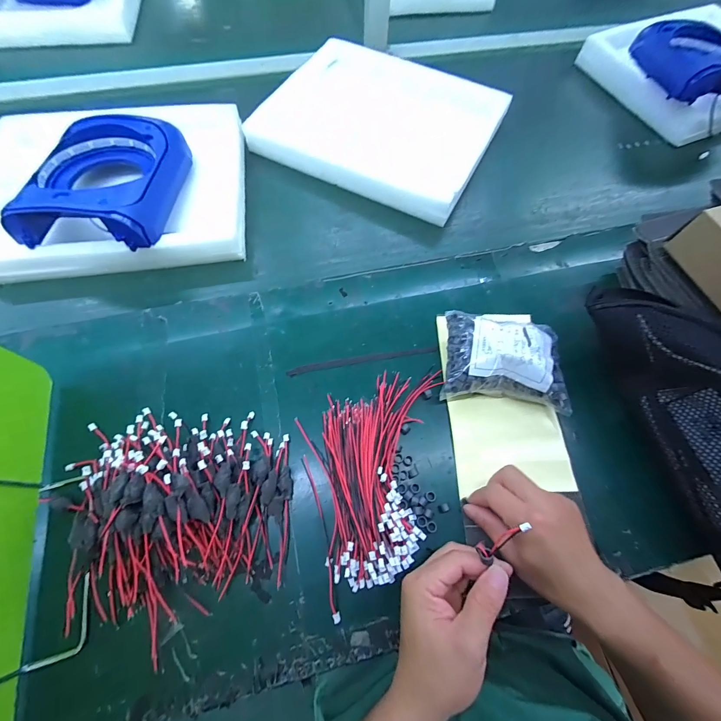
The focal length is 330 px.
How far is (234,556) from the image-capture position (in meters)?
0.305

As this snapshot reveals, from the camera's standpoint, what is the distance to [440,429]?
36.5 cm

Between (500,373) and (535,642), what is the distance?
286mm

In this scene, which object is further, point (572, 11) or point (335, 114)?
point (572, 11)

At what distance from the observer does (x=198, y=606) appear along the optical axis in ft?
0.955

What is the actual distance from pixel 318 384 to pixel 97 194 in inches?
13.55

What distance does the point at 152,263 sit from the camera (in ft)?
1.421

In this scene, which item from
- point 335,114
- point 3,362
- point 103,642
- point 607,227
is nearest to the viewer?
point 103,642

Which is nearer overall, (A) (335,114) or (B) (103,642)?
(B) (103,642)

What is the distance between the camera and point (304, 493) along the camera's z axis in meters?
0.335

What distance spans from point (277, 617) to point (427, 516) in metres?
0.160

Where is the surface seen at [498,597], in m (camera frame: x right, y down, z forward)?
(0.100, 0.171, 0.239)

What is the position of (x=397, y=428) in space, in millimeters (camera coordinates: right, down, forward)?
(40, 74, 357)

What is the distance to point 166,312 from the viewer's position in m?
0.421

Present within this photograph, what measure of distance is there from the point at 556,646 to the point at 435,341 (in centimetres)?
35.0

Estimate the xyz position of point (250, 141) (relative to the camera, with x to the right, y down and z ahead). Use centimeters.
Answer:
(-17.7, -35.3, 53.4)

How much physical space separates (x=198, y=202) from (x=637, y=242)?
589mm

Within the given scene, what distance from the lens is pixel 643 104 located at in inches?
22.59

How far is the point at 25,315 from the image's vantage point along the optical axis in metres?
0.441

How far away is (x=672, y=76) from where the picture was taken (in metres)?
0.530

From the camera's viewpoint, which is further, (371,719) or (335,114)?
(335,114)

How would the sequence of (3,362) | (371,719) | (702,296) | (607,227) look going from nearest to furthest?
(371,719), (3,362), (702,296), (607,227)

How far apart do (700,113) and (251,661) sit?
96.0 cm
